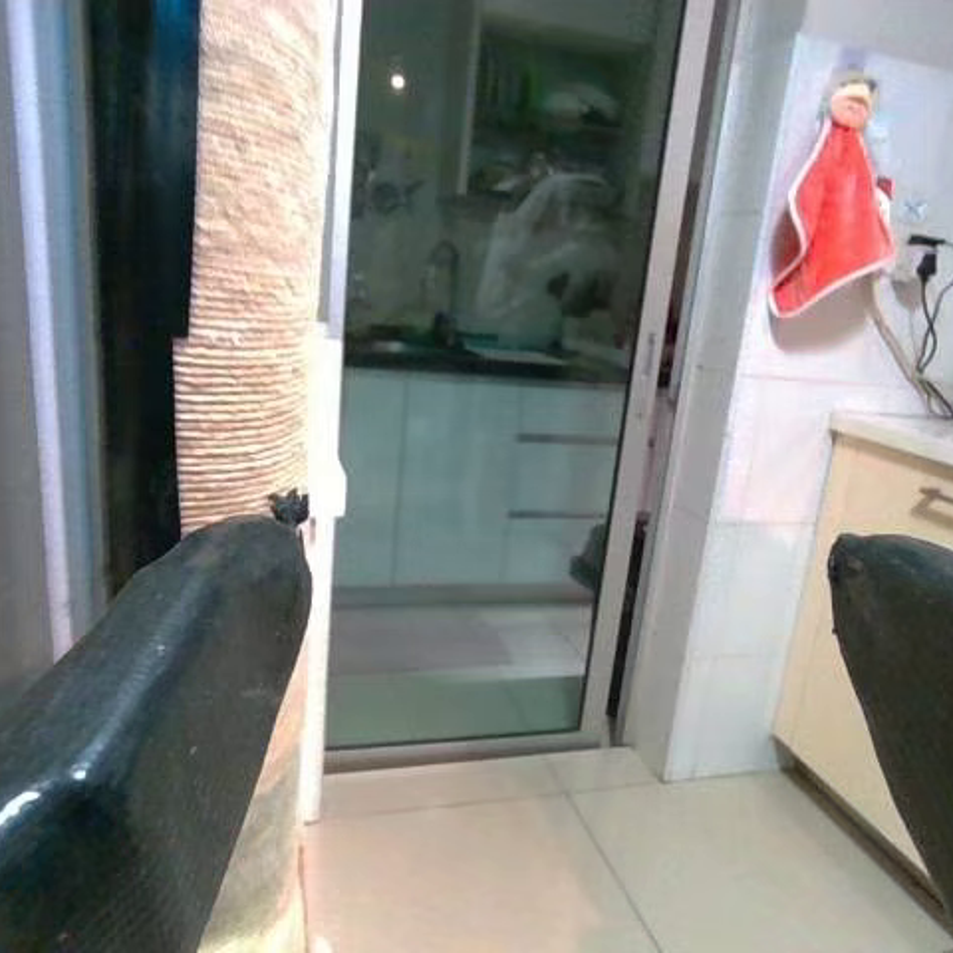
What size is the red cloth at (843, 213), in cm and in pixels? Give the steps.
Actual size ≈ 24.7 cm
Edge pixels: (829, 293), (858, 131)
Size in the image = √((858 - 829)² + (293 - 131)²) = 165 px
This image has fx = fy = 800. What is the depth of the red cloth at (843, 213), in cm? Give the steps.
Depth = focal length · actual size / size in the image = 800 · 24.7 / 165 = 119.8 cm
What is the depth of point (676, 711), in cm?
144.9
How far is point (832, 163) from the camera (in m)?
1.20
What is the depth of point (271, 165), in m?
0.17
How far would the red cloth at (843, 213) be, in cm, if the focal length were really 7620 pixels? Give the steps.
Depth = focal length · actual size / size in the image = 7620 · 24.7 / 165 = 1140.7 cm
